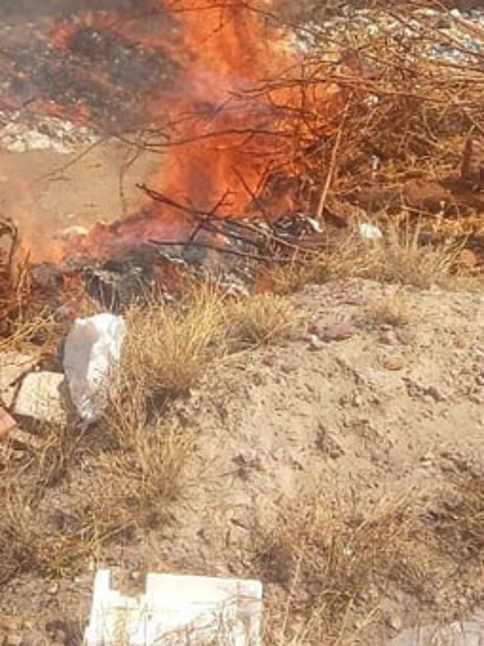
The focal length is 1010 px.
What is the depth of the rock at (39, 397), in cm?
346.1
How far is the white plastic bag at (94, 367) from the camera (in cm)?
354.3
